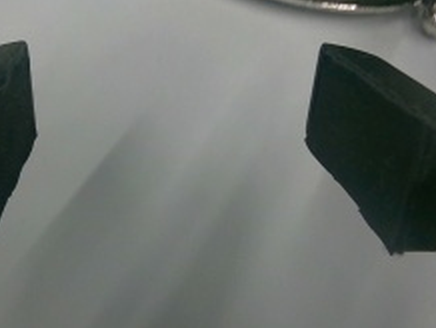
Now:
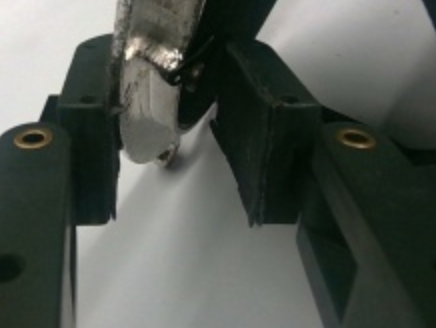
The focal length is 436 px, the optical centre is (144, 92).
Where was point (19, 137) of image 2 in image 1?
on the gripper
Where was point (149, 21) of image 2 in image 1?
out of view
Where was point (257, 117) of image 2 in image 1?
on the gripper
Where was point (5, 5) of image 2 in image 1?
out of view
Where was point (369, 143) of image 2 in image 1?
on the gripper
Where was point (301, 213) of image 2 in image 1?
on the gripper
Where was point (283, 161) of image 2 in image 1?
on the gripper
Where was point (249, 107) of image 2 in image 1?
on the gripper
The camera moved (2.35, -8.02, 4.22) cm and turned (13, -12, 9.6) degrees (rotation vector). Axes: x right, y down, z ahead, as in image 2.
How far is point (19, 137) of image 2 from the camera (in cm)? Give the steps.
Same point in image 1: it moves with the camera, so can't triangulate
Depth ≈ 7.8 cm
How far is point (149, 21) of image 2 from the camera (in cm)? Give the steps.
Same point in image 1: out of view, so can't triangulate
Depth ≈ 8.9 cm
